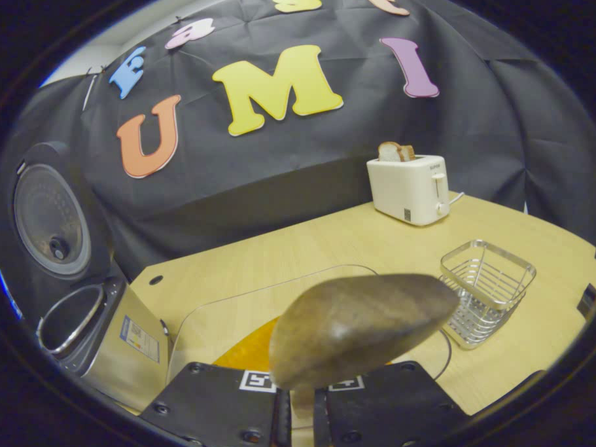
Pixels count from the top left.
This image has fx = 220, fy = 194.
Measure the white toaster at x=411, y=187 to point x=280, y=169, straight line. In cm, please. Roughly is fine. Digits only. 37
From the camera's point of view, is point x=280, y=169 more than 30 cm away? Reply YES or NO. YES
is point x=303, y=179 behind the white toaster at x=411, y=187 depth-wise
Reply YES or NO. YES
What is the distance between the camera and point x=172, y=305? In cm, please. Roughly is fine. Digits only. 37
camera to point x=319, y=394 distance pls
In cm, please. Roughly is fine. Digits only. 6
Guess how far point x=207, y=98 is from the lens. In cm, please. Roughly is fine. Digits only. 57
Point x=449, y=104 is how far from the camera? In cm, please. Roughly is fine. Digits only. 49
